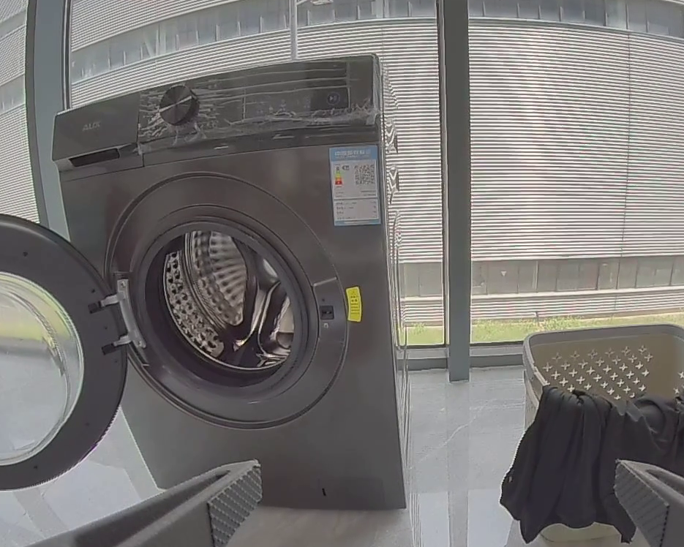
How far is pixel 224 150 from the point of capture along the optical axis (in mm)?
538

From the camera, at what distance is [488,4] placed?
92.1 centimetres

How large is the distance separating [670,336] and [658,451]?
1.095 feet

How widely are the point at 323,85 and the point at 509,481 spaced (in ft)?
2.19

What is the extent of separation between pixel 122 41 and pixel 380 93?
4.127ft

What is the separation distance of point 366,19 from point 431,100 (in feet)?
1.05

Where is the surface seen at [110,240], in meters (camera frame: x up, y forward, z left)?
(0.055, 0.631, 0.405)

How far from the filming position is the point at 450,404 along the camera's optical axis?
104.0 centimetres

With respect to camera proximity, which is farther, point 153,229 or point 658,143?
point 658,143

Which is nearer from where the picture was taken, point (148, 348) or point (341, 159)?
point (341, 159)

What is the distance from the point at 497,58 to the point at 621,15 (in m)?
0.44

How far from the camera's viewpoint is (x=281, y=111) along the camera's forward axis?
1.653ft

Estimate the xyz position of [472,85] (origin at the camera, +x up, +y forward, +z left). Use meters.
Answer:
(0.567, 1.015, -0.369)

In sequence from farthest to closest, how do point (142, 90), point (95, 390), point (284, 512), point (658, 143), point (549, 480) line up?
point (658, 143)
point (284, 512)
point (95, 390)
point (142, 90)
point (549, 480)

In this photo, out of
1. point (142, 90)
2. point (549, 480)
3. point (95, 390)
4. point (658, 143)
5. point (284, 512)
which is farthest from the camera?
point (658, 143)

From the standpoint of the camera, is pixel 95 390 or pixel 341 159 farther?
pixel 95 390

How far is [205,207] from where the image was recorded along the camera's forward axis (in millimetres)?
581

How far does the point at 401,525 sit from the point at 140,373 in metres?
0.59

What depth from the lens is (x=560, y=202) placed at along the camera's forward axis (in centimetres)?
106.2

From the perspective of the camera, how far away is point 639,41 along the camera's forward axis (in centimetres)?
84.3

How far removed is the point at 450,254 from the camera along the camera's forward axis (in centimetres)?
102.7

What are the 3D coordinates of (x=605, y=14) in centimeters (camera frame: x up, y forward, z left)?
(81.4, 84.1, -76.1)

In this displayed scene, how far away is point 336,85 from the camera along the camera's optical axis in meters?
0.48
